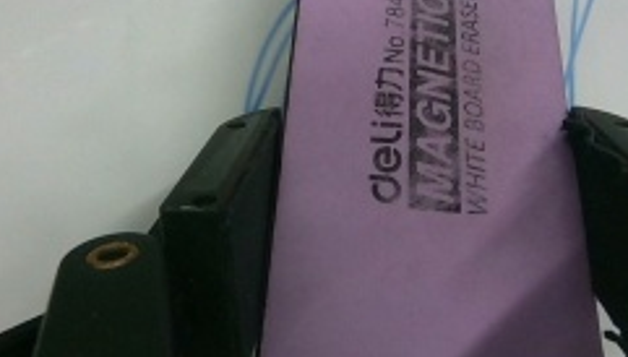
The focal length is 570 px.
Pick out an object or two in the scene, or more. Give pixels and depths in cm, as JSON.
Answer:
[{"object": "eraser", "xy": [423, 160], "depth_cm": 8.2}]

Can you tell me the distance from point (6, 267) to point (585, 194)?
11.1cm

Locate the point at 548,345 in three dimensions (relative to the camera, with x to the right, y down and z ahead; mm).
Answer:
(31, 22, 74)

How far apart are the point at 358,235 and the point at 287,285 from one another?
1.2 cm

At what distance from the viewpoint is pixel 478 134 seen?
0.08 metres

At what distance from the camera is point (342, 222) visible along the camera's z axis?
8.0 centimetres

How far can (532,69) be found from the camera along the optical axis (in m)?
0.09

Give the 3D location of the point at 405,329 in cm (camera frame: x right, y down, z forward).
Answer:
(1.2, 2.0, 7.5)

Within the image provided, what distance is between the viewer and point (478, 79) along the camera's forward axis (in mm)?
86

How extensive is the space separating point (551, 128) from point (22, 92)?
0.389ft

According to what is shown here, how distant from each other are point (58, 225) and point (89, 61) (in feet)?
0.14

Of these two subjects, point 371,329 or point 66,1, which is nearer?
point 371,329

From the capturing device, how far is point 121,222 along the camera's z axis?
0.413 feet

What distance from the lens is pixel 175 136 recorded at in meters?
0.13

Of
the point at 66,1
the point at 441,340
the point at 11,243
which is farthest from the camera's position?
the point at 66,1

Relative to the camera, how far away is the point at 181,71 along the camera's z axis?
0.14m

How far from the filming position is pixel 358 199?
8.1 cm

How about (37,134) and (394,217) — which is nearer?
(394,217)
